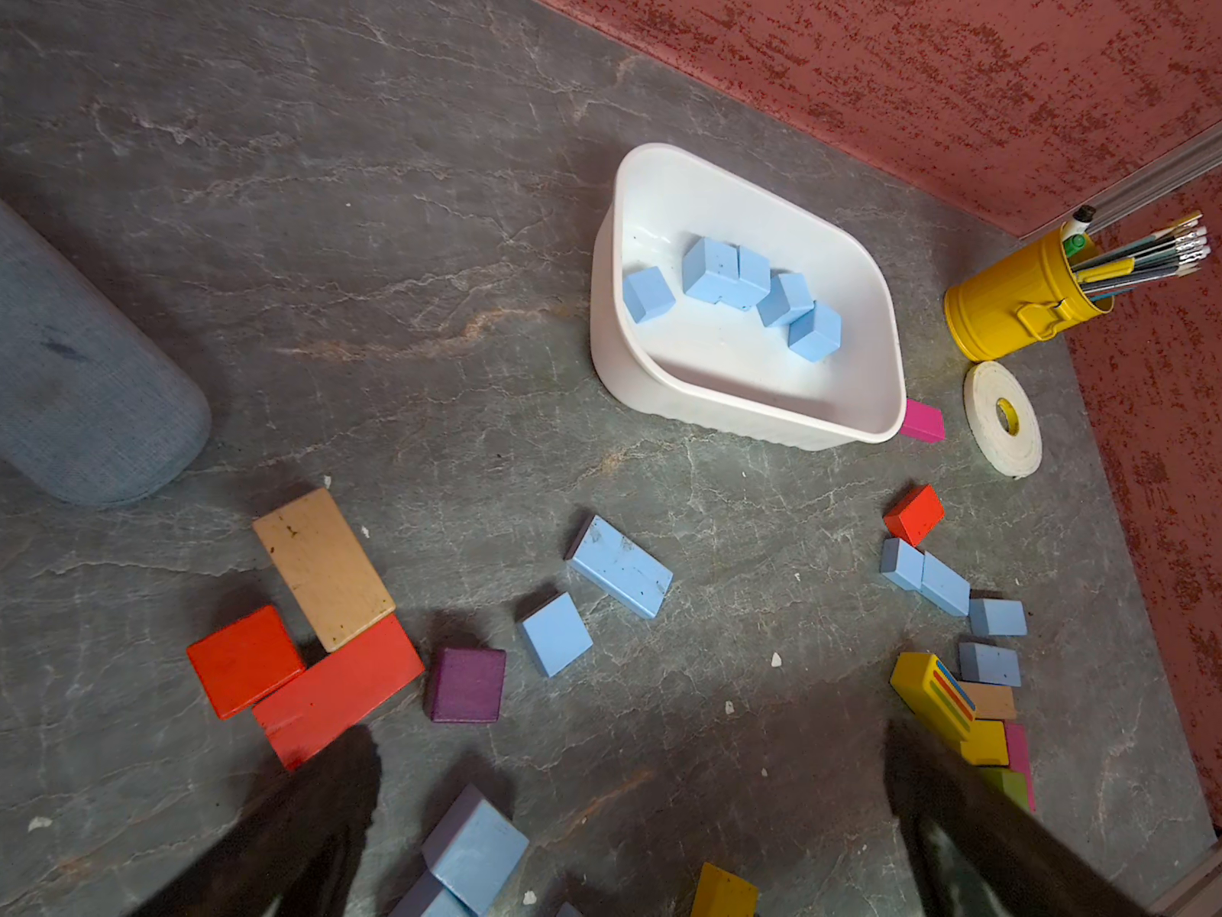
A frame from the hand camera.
Q1. Moving the purple cube near (463, 698) and the magenta block near (921, 418) only sideways so that one eclipses the other as seen from the camera, which gets eclipsed, the purple cube near (463, 698) or the magenta block near (921, 418)?
A1. the magenta block

Q2. Which side edge of the image is the blue brick near (605, 555) not nearer to than the magenta block near (921, 418), left or right?
A2. right

Q3. Printed on a clear overhead transparency and flipped over, which side of the magenta block near (921, 418) would the blue brick near (605, 555) show up on, right or left?
A3. right

Q4. Making a collage where they overlap and the real depth order is kept, which of the magenta block near (921, 418) or the purple cube near (463, 698) goes in front?
A4. the purple cube

